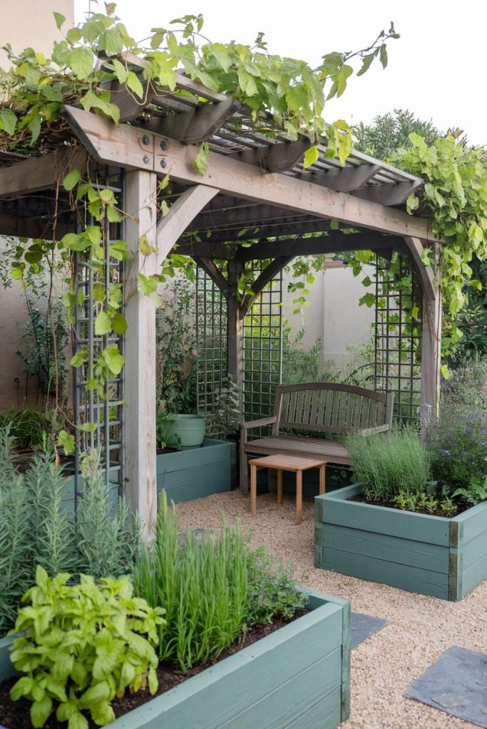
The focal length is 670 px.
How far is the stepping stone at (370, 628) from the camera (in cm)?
332.8
